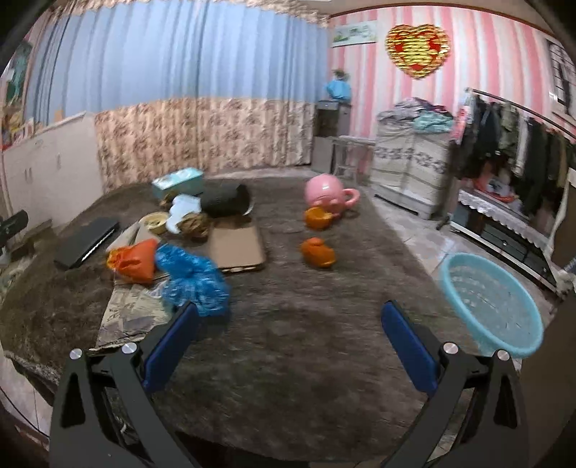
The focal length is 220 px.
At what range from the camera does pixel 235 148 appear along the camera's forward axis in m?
2.526

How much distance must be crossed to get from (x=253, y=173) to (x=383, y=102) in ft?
6.140

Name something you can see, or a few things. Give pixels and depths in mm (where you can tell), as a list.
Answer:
- orange bag (135, 261): 217 mm
- crumpled blue plastic bag (191, 277): 200 mm
- light-blue plastic basket (493, 302)
- shaggy brown rug (306, 324): 208 mm

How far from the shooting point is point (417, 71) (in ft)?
5.417

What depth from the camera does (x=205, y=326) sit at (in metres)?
0.192

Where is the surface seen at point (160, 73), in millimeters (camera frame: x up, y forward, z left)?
(1681, 1525, 1321)

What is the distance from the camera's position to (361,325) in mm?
208

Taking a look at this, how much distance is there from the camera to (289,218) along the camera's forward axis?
410mm

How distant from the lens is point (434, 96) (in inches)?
64.77

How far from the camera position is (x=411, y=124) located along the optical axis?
5.277 feet

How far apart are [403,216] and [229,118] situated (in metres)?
2.160

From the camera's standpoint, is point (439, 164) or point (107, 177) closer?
point (439, 164)

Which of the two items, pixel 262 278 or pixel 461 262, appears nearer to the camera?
pixel 262 278

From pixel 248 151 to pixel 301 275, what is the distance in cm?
268.0

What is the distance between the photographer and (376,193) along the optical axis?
7.165ft

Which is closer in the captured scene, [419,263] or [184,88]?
[419,263]

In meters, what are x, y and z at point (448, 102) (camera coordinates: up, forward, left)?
(1.400, 1.543, -1.659)

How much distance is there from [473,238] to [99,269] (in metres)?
2.284
